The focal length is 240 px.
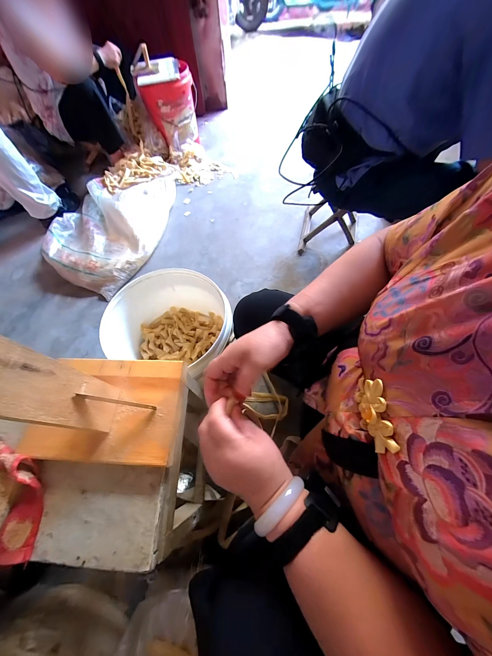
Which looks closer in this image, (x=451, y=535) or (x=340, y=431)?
(x=451, y=535)

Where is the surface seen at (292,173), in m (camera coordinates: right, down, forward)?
(0.244, -0.811, 1.267)

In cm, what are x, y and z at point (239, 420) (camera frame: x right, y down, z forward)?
(-0.8, 11.5, 30.0)

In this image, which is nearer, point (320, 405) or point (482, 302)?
point (482, 302)

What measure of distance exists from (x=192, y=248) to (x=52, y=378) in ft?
3.281

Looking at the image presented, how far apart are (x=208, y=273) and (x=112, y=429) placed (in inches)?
31.43

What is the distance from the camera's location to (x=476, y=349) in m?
0.167

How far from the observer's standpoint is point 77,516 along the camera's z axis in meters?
0.307

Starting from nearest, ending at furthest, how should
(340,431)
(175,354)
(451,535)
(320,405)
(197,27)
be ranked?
(451,535) < (340,431) < (320,405) < (175,354) < (197,27)

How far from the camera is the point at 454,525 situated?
0.156 metres

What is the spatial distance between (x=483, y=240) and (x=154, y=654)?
76.6cm

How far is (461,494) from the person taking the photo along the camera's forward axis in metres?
0.158

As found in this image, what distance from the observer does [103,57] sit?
1.142 meters

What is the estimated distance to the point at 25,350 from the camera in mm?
212

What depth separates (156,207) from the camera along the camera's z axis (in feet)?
3.948

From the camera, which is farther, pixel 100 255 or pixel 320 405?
pixel 100 255

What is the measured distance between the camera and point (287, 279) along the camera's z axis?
3.300 feet

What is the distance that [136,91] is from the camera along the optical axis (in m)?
1.276

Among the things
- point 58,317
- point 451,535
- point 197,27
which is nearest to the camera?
point 451,535

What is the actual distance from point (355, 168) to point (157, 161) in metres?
1.127

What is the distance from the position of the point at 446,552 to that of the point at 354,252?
0.310 meters

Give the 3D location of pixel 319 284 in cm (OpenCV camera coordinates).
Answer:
(10.2, -6.0, 33.4)

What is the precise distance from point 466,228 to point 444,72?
1.899 ft
